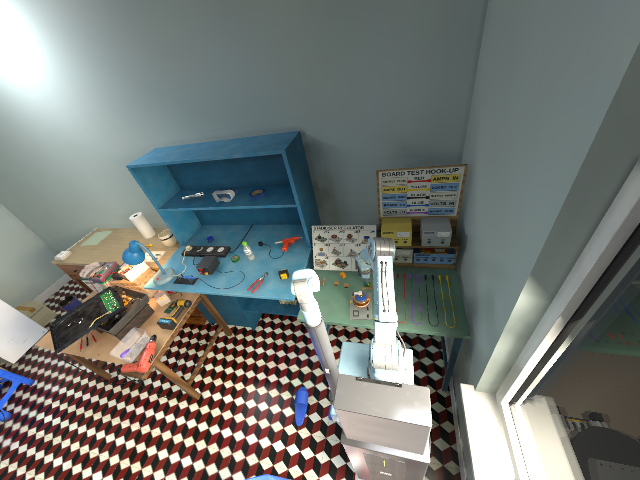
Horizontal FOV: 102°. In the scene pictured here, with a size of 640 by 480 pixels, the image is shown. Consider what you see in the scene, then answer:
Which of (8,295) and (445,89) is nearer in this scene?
(445,89)

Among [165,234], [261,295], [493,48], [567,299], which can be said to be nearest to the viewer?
[567,299]

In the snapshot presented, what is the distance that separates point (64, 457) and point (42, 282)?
2441 millimetres

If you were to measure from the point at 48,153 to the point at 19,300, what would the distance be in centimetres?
210.1

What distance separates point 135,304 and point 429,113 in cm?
228.0

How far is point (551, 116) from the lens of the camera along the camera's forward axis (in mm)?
641

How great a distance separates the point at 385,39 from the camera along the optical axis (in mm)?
1271

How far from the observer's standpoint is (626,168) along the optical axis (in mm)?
521

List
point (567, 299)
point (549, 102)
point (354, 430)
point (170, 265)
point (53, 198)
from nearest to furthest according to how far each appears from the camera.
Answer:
point (549, 102), point (567, 299), point (354, 430), point (170, 265), point (53, 198)

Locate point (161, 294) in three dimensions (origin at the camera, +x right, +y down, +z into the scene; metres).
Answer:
(-1.175, 0.404, 1.945)

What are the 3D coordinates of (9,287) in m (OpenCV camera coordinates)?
(-3.622, 0.554, 3.060)

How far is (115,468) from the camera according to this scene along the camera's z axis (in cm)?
179.6

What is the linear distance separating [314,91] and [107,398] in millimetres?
2873

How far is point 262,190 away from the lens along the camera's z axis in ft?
5.998

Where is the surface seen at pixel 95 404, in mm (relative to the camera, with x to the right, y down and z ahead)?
(-1860, 1363, 2173)

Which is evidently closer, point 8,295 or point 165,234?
point 165,234

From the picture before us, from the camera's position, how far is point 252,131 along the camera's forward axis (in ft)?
5.691

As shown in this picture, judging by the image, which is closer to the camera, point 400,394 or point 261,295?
point 400,394

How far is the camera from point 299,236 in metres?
2.003

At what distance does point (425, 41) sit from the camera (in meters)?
1.243

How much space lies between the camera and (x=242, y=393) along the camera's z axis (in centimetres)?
202.3

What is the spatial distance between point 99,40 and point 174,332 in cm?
186.9

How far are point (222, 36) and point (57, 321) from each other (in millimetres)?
2104
